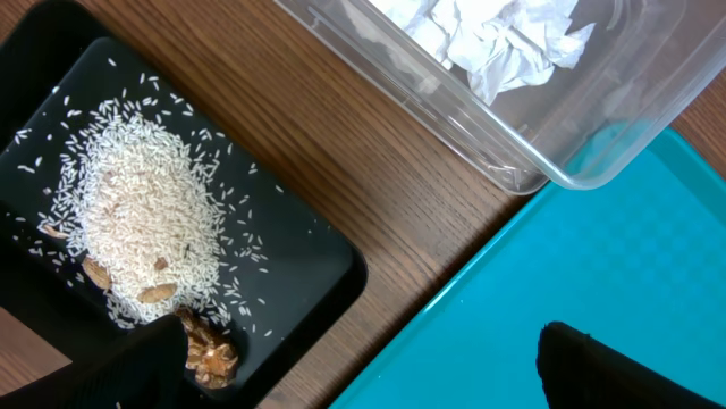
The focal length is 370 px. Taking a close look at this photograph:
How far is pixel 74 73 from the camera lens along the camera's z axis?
0.860 ft

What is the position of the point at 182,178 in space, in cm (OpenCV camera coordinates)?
(-13.5, -2.0, 27.2)

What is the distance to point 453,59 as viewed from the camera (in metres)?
0.237

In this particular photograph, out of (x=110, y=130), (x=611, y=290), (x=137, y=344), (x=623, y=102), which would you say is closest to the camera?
(x=137, y=344)

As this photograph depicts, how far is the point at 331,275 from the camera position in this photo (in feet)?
0.943

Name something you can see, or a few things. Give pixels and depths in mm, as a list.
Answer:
- black tray (297, 264): 285 mm

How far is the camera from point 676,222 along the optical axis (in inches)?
11.39

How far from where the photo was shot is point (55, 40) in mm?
245

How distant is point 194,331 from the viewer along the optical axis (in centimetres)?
27.5

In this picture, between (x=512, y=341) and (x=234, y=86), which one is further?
(x=512, y=341)

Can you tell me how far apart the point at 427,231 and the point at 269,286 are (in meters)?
0.129

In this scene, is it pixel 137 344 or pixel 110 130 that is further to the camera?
pixel 110 130

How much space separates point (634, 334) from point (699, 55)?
0.722 ft

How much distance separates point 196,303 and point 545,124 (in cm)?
29.6

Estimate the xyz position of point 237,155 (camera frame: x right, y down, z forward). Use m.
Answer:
(-0.094, -0.038, 0.273)

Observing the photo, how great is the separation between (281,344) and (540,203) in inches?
9.02

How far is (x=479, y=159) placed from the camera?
0.912ft

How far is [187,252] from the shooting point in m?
0.278
